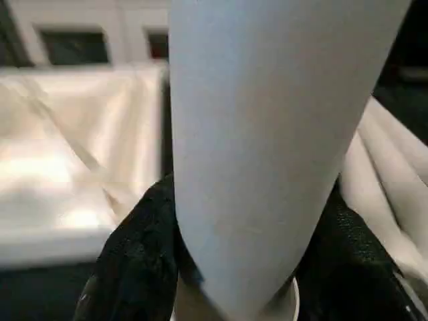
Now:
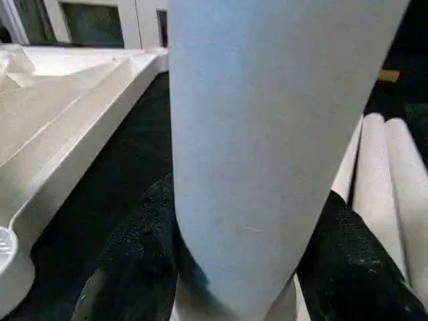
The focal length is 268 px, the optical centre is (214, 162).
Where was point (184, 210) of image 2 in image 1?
on the gripper
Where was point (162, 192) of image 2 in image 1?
on the gripper
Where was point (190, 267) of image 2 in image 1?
on the gripper
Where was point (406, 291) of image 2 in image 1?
on the gripper
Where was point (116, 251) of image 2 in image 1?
on the gripper
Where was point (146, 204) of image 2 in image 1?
on the gripper
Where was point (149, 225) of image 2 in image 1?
on the gripper
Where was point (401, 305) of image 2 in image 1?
on the gripper
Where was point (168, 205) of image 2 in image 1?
on the gripper
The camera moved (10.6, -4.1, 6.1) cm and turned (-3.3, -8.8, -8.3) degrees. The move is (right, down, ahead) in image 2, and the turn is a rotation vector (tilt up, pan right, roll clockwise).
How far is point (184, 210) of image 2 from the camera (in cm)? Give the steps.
Match in image 1: it moves with the camera, so can't triangulate
Depth ≈ 6.8 cm
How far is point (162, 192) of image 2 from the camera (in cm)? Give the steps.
Match in image 1: it moves with the camera, so can't triangulate
Depth ≈ 8.2 cm
